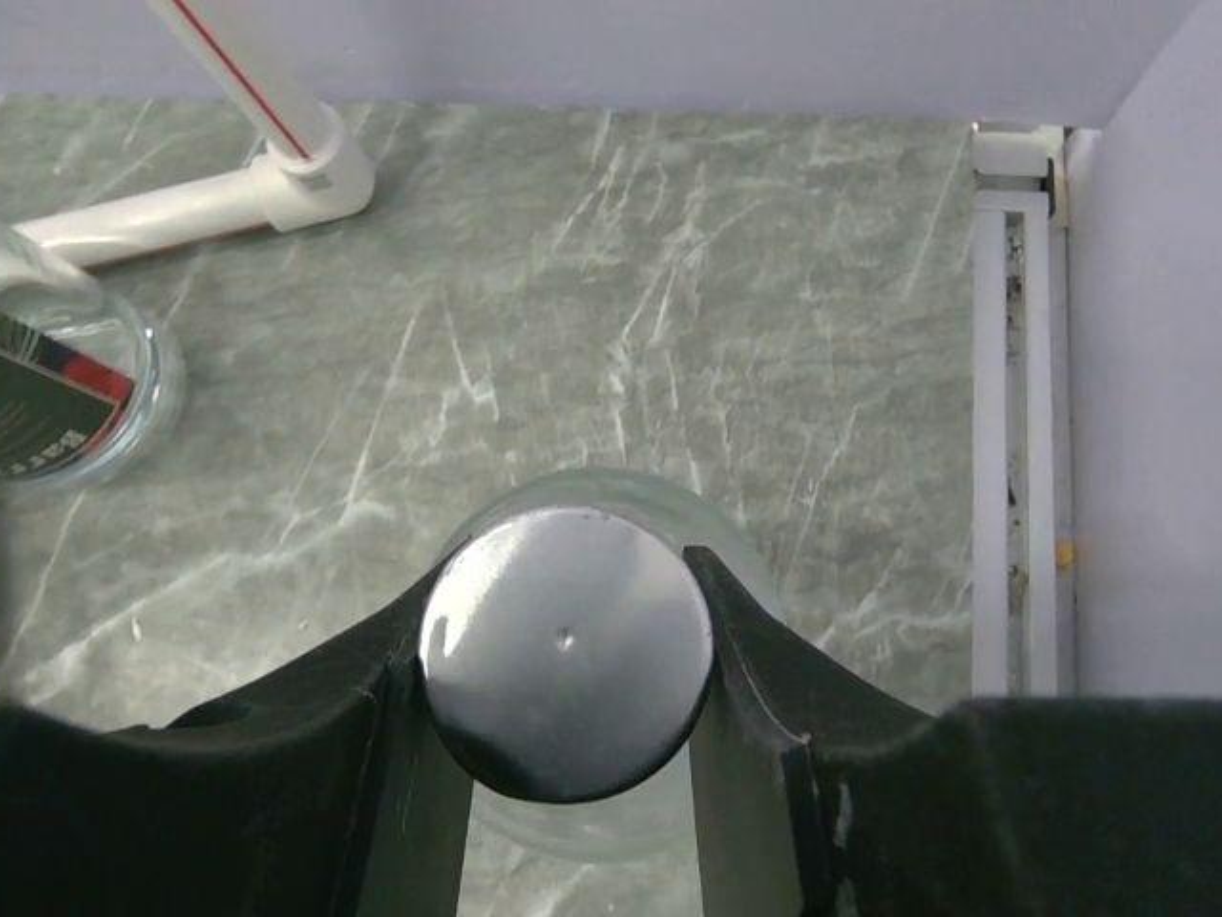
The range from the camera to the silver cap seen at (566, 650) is 9.9cm.
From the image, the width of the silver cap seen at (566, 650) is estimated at 3.4cm.
